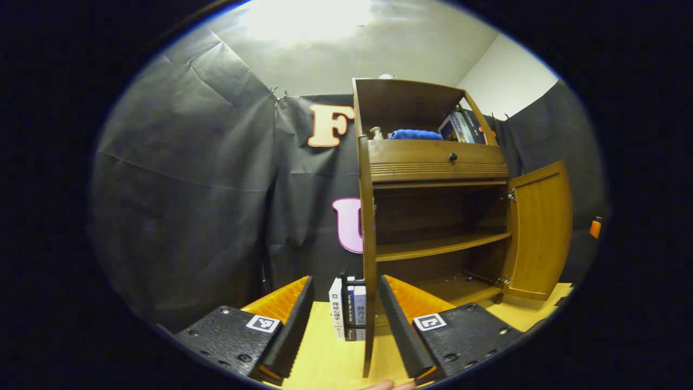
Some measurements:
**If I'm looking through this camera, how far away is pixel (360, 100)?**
715 mm

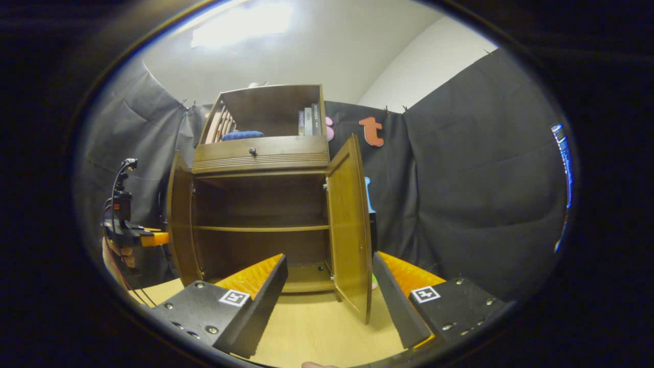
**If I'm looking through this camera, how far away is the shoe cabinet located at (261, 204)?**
852 mm

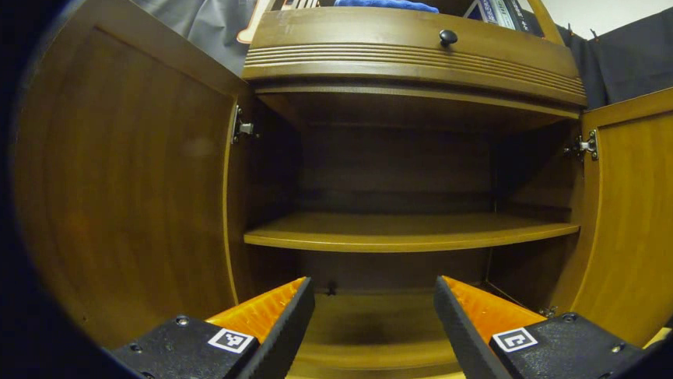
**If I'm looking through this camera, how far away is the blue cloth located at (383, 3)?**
298 mm

